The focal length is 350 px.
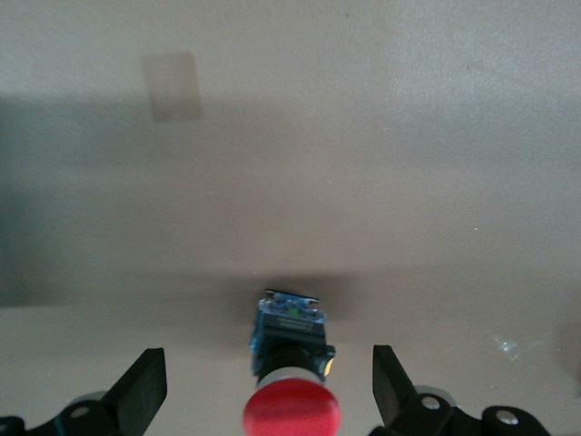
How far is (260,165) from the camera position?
172 millimetres

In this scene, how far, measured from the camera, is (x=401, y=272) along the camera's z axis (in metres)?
0.196

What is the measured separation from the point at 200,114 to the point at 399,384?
138 millimetres

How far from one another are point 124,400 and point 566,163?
8.88 inches

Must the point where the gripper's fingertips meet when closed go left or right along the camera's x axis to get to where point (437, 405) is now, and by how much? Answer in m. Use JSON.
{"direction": "right", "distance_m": 0.052}

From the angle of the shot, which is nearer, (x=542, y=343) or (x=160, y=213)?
(x=160, y=213)

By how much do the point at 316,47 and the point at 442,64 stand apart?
0.194 ft

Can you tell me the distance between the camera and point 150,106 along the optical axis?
16.0cm

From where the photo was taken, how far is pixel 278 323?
0.168 m

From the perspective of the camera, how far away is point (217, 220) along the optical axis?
0.180 meters

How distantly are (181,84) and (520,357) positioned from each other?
25.3 cm

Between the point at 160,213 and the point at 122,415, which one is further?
the point at 160,213

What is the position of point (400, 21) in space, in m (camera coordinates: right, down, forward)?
(0.048, -0.089, 0.154)

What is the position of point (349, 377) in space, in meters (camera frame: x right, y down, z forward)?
(0.035, 0.096, 0.217)

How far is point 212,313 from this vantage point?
0.197 m

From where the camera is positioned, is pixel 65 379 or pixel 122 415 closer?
pixel 122 415

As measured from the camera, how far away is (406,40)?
6.18 inches

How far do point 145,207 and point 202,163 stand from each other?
37mm

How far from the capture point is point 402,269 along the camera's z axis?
0.195 m

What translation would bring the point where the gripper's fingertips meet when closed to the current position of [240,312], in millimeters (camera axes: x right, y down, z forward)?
(-20, -11, 34)

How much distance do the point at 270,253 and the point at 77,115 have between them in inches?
4.42

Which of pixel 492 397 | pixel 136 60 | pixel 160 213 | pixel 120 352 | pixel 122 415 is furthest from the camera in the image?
pixel 492 397

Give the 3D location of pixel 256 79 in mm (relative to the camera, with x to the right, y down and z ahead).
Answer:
(-17, -65, 159)

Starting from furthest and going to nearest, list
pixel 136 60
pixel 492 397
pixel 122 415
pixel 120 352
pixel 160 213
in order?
pixel 492 397 → pixel 120 352 → pixel 160 213 → pixel 136 60 → pixel 122 415

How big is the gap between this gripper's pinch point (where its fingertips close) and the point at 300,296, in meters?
0.040

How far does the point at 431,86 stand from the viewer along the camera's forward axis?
164mm

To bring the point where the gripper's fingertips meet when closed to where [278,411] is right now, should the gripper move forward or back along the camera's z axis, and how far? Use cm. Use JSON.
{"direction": "back", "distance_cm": 3.7}
